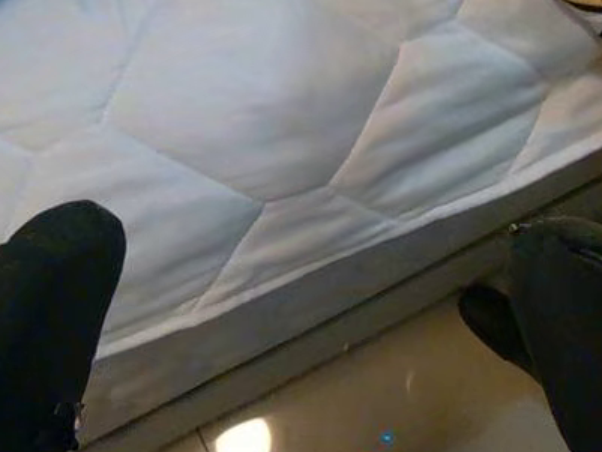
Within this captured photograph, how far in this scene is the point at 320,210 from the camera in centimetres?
31.9

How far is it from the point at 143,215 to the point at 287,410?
550 mm

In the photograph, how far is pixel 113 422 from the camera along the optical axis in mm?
504

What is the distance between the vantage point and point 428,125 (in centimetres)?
31.8

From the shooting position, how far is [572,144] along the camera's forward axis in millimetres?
363

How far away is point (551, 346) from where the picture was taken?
9.2cm

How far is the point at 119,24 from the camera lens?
11.21 inches

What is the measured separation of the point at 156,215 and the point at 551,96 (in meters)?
0.22

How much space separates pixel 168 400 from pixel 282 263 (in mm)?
267

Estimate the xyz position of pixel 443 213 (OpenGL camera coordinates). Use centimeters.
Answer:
(8.1, 0.7, -36.1)

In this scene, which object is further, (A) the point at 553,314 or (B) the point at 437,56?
(B) the point at 437,56

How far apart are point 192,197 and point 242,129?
39mm

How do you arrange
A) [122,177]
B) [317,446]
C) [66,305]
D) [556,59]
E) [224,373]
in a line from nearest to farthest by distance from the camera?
[66,305], [122,177], [556,59], [224,373], [317,446]

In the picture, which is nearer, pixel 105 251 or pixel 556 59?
pixel 105 251

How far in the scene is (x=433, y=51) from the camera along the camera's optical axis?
305 mm

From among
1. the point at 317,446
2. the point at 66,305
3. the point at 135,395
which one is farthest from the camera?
the point at 317,446

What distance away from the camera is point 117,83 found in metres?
0.28

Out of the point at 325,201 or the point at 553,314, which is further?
the point at 325,201

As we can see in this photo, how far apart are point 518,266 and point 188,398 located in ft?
1.67

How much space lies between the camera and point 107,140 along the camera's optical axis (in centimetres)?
27.8

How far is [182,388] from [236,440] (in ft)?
0.97

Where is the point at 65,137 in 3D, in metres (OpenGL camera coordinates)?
(-0.109, 0.041, -0.277)

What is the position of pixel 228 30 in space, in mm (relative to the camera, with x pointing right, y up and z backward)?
(-34, 93, -287)
